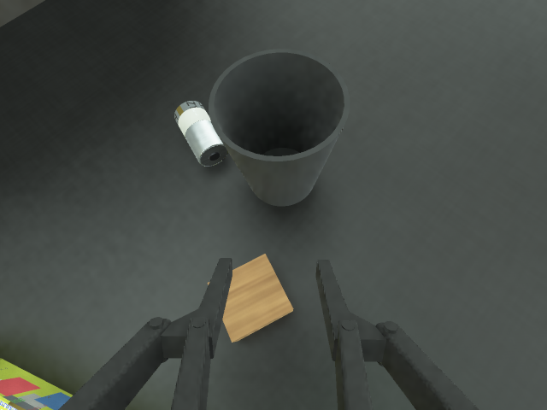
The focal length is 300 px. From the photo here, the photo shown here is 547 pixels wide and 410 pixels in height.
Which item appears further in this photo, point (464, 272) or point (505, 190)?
point (505, 190)

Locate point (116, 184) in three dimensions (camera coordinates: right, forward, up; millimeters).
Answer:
(-129, 251, 17)

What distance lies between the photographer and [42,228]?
23.9cm

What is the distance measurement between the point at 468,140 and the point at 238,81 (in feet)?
0.639

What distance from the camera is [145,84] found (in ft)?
0.953

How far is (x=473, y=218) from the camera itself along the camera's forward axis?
0.225m

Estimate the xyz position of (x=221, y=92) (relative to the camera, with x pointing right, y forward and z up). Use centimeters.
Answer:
(-3.0, 17.6, 6.5)

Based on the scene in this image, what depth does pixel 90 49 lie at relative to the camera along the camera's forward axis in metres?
0.313

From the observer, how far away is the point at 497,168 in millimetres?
239

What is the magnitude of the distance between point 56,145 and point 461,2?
418 millimetres

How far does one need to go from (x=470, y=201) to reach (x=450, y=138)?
5.6cm

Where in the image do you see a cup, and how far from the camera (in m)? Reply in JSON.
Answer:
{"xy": [279, 120], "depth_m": 0.225}

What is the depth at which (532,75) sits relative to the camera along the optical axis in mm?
273

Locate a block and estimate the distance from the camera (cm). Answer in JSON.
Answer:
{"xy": [254, 299], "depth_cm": 18.9}

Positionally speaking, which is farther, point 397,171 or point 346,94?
point 397,171

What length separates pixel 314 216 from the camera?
0.232 metres

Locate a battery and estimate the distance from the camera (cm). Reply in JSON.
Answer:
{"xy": [200, 133], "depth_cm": 23.4}

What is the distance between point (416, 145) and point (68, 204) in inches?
11.34

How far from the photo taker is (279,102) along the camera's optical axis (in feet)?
0.693
